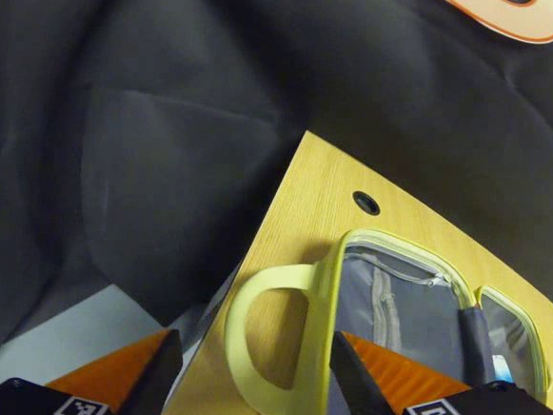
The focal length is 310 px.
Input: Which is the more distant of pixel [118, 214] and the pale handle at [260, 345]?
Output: Pixel [118, 214]
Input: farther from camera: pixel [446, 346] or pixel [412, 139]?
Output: Pixel [412, 139]
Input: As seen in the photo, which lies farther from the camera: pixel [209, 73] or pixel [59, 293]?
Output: Pixel [59, 293]
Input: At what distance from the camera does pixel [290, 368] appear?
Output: 20.8 cm
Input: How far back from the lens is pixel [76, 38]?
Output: 30.5 cm
